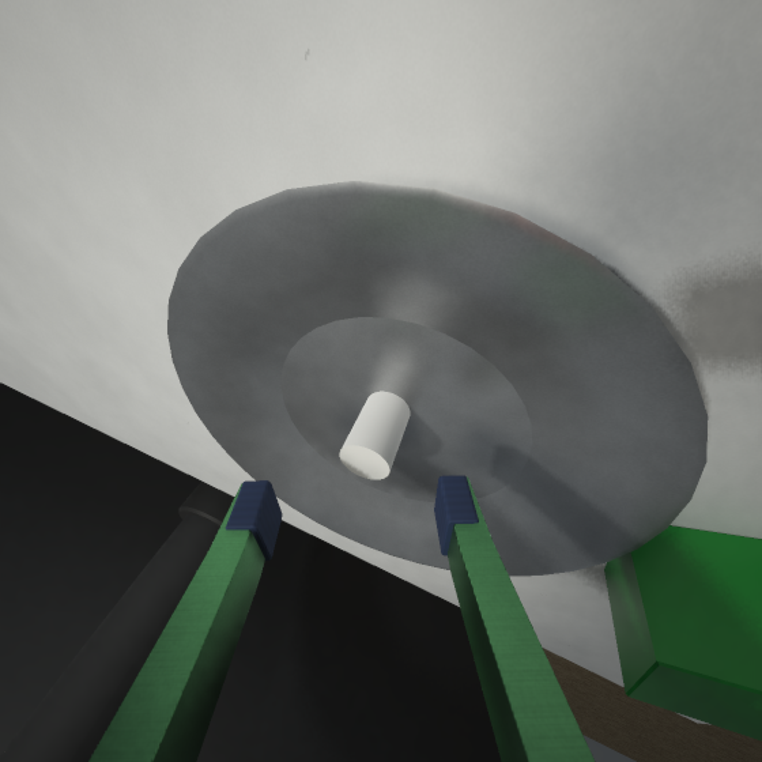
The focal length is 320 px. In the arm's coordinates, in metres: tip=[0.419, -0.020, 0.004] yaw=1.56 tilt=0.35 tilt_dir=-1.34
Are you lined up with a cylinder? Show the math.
Cylinder: pixel (376, 436)
Where the gripper would land: (371, 461)
Gap right in the image: about 0.000 m
Gap up in the image: about 0.008 m
Image right, in the arm's axes = (cos(yaw), sin(yaw)) = (cos(1.56), sin(1.56)) = (0.011, 1.000)
Image up, in the arm's axes = (-sin(yaw), cos(yaw)) = (-1.000, 0.011)
Move = gap right * image right + gap up * image up = 0.000 * (0.011, 1.000) + 0.008 * (-1.000, 0.011) = (-0.008, 0.000) m
Goal = tip + move = (0.419, -0.020) + (-0.008, 0.000) = (0.411, -0.020) m
Distance to move = sqrt((-0.008)^2 + 0.000^2) = 0.008 m
Lined up (within 0.02 m)? 0.008 < 0.02, so yes
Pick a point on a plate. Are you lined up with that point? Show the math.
Plate: pixel (467, 359)
Where the gripper would land: (371, 461)
Gap right in the image: about 0.030 m
Gap up in the image: about 0.036 m
Image right, in the arm's axes = (cos(yaw), sin(yaw)) = (cos(1.56), sin(1.56)) = (0.011, 1.000)
Image up, in the arm's axes = (-sin(yaw), cos(yaw)) = (-1.000, 0.011)
Move = gap right * image right + gap up * image up = 0.030 * (0.011, 1.000) + 0.036 * (-1.000, 0.011) = (-0.036, 0.030) m
Goal = tip + move = (0.419, -0.020) + (-0.036, 0.030) = (0.383, 0.010) m
Distance to move = sqrt((-0.036)^2 + 0.030^2) = 0.047 m
Lined up (within 0.02 m)? 0.047 >= 0.02, so no
